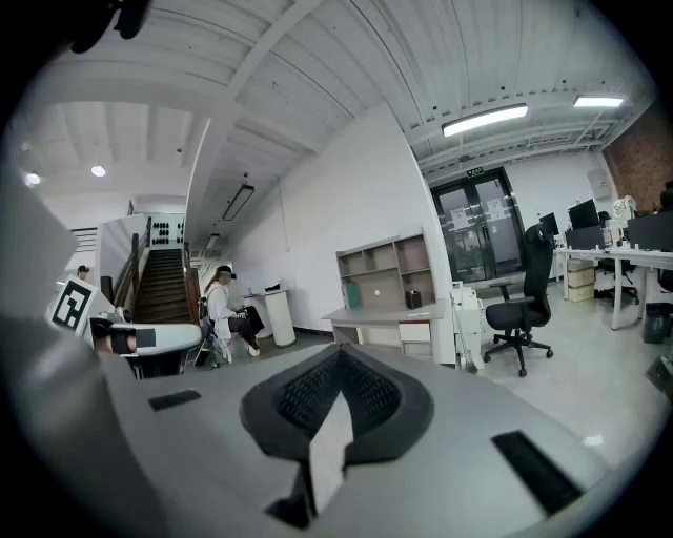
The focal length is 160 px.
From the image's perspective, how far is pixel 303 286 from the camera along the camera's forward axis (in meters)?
2.183

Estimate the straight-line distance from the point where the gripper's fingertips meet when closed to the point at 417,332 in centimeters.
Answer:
103.2

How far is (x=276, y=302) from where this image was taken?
193.4 cm

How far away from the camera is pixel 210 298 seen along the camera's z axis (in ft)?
5.213

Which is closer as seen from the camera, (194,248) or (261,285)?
(261,285)

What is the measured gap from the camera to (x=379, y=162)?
1392mm

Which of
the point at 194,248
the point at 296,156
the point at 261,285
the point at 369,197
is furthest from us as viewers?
the point at 194,248

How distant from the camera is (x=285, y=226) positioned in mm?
2335

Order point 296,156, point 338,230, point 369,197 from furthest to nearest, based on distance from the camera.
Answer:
point 296,156 → point 338,230 → point 369,197

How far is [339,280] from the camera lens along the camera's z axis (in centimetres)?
179.9

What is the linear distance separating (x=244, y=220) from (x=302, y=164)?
85.76 inches

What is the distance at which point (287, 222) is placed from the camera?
7.540ft

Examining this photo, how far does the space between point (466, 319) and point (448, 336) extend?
0.897 feet

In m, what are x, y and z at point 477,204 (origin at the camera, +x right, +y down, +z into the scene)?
(3.150, -1.452, 2.843)

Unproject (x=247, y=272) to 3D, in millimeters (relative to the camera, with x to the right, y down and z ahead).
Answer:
(-2145, 122, 3353)

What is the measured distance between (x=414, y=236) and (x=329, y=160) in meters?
1.416

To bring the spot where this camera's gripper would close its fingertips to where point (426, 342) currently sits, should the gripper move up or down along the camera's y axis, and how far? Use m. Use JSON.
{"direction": "down", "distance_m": 0.432}

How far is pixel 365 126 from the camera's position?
4.663ft

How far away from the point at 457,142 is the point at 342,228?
8.383 ft

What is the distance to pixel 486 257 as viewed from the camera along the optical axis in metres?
2.868

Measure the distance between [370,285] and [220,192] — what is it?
290.0 centimetres

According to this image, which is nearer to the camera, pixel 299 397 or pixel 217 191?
pixel 299 397

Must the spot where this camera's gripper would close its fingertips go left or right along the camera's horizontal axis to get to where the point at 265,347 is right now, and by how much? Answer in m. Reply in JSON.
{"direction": "left", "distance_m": 1.033}

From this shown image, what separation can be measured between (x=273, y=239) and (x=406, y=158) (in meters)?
2.248

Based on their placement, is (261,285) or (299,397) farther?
(261,285)

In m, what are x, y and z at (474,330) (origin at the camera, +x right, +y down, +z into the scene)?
(1.285, 0.607, 1.200)

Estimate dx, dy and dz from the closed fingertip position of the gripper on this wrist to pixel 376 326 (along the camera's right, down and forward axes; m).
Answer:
(0.268, 0.373, 0.988)
